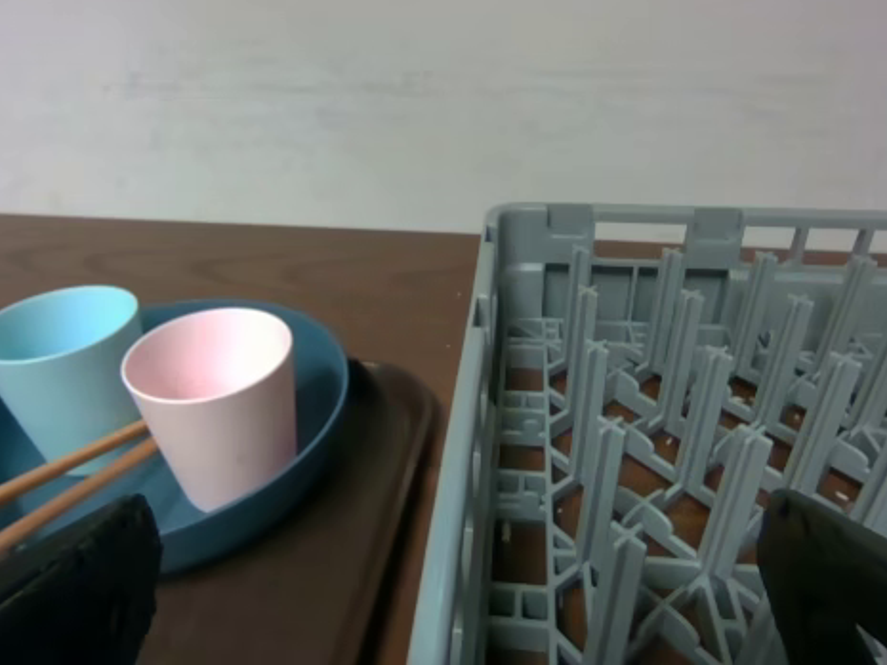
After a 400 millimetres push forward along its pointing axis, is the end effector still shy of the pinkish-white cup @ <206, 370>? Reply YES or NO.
NO.
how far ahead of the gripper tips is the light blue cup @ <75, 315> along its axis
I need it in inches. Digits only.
9.1
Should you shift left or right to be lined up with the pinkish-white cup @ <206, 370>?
left
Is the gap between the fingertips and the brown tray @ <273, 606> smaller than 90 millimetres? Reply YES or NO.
NO.
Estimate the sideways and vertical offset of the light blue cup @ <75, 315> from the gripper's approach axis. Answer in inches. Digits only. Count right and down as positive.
-7.9, 2.6
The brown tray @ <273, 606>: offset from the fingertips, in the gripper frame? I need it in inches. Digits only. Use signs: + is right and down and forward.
-3.0, 6.1, 4.7
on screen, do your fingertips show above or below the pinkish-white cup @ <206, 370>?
Below.
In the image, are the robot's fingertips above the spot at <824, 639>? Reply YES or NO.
YES.
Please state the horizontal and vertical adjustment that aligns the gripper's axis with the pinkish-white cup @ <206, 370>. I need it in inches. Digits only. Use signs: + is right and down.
-4.8, 3.3
